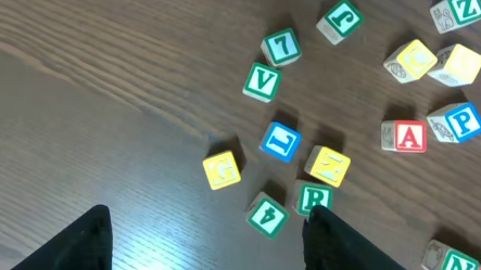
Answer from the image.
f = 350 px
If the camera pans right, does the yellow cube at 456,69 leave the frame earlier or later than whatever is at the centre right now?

later

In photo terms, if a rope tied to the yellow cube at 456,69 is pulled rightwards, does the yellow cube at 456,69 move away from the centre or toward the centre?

away from the centre

